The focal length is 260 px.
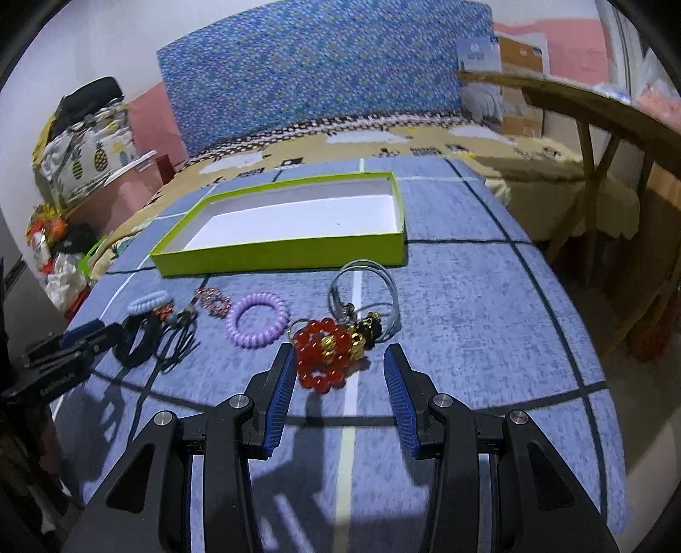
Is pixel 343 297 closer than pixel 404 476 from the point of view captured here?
No

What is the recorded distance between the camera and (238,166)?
2.782 ft

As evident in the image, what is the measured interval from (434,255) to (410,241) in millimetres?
30

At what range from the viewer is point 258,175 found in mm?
482

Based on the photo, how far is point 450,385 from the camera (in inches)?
5.37

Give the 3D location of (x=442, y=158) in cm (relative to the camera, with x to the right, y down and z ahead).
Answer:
(19.3, -23.7, 41.9)

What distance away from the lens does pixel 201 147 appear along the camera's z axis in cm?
128.4

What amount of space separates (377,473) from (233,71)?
165.9cm

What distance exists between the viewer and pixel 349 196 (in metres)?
0.33

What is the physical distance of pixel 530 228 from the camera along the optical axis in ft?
1.86

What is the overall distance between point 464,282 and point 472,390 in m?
0.09

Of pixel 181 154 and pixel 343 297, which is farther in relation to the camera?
pixel 181 154

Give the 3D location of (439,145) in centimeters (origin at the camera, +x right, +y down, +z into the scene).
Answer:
(33.6, -47.0, 74.1)

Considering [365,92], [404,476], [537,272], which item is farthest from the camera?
[365,92]

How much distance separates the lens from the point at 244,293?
0.22m

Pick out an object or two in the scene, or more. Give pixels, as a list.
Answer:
- red bead bracelet (319, 357)
- silver bangle (362, 294)
- wooden table (596, 115)

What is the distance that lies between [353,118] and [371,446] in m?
1.47

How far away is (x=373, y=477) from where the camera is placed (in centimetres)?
10.4
